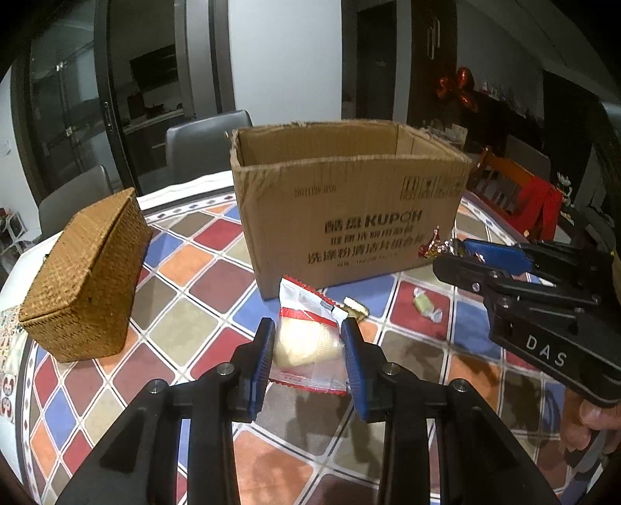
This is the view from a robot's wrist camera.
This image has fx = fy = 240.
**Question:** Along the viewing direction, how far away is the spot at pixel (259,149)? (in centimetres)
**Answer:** 27.2

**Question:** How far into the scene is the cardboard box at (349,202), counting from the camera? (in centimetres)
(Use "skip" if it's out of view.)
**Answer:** 19.0

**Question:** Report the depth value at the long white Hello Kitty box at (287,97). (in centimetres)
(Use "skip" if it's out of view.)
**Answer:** skip

